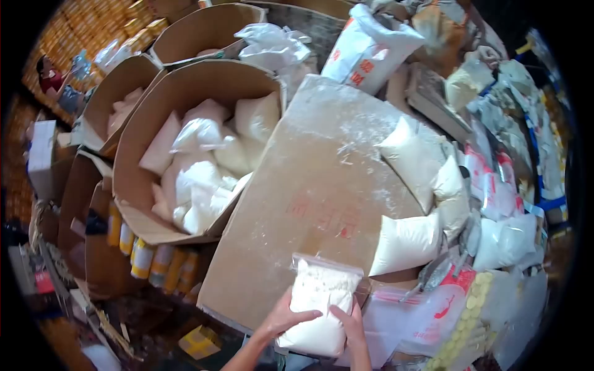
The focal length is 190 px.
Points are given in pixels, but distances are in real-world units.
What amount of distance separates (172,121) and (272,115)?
500 mm

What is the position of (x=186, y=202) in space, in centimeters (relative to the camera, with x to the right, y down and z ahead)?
(-51.3, 9.8, 84.8)

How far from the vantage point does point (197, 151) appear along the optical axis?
818 millimetres

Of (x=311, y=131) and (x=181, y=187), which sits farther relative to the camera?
(x=181, y=187)

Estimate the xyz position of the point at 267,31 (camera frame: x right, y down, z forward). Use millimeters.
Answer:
(-106, -755, 721)

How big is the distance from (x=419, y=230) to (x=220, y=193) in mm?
766

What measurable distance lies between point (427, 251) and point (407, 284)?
11.9 cm

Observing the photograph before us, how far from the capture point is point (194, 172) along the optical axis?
2.689ft

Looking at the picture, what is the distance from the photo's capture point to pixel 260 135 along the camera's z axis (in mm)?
903

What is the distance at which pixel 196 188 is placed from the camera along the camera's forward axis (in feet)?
2.408

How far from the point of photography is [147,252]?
60.5 cm

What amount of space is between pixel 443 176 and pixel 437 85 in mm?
418

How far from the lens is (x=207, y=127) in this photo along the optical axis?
0.801m

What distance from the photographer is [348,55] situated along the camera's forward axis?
0.618m

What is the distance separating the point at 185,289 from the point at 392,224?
1.048m

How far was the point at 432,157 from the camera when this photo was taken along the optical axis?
526mm

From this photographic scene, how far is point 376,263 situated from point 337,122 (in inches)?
17.95

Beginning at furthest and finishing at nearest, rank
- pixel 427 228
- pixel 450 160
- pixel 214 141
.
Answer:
pixel 214 141 → pixel 450 160 → pixel 427 228

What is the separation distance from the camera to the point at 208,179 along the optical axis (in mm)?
836

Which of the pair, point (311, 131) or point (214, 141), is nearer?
point (311, 131)

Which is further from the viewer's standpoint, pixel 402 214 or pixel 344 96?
pixel 344 96

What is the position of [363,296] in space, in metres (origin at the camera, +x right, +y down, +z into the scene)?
(0.225, 0.343, 0.468)

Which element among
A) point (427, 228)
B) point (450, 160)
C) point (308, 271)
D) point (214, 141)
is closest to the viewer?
point (308, 271)
